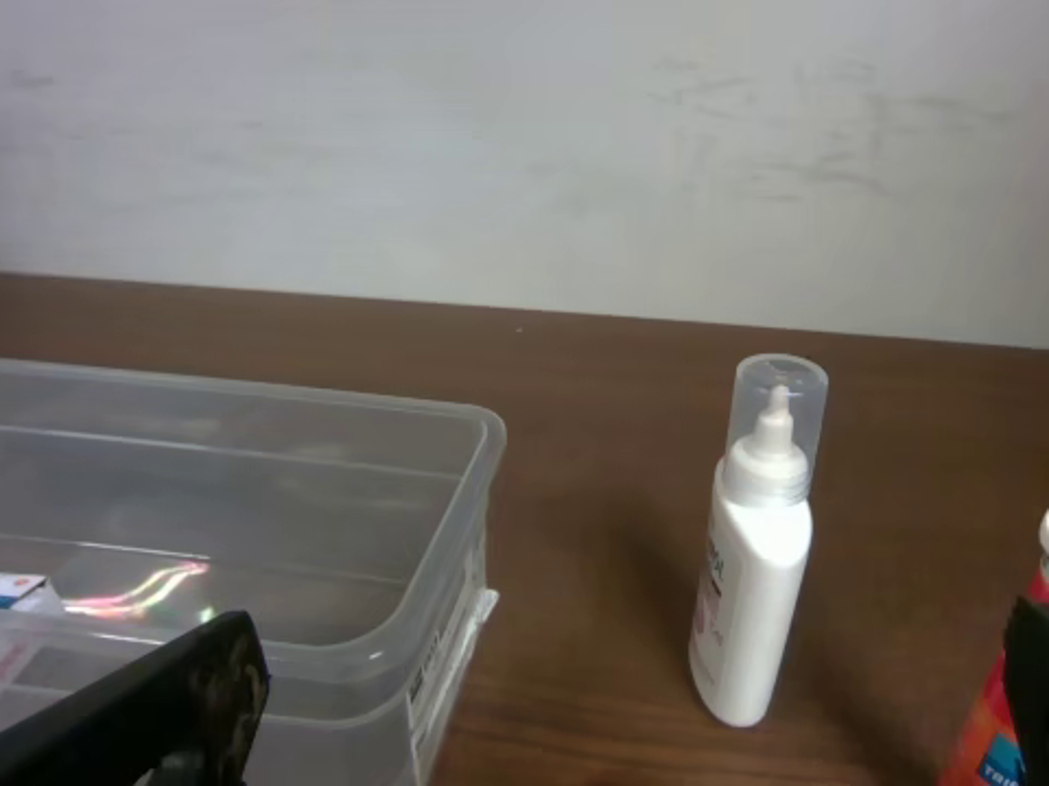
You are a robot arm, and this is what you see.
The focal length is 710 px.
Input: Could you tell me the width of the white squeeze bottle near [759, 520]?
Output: Something like 3.4 cm.
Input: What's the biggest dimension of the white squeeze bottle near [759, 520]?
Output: Around 14.4 cm long.
